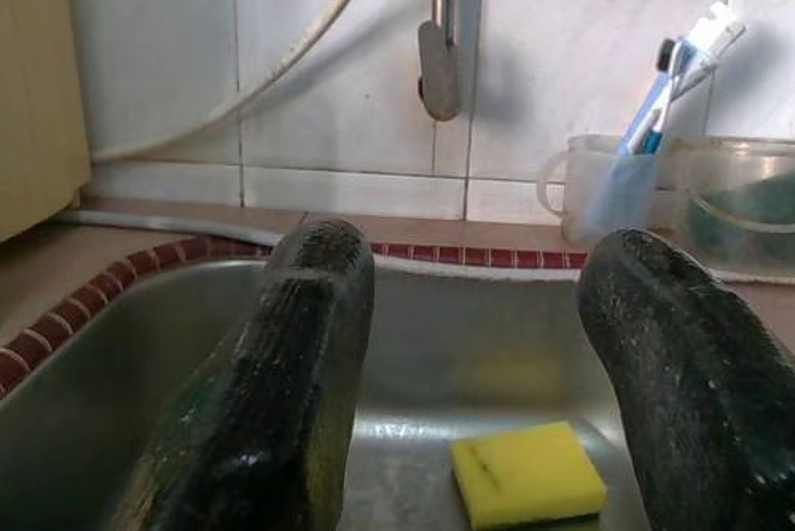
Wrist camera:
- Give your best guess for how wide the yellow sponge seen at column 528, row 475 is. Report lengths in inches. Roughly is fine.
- 3 inches
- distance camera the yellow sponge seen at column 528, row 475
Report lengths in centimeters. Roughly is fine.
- 44 centimeters
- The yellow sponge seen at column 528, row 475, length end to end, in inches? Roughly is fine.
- 4 inches
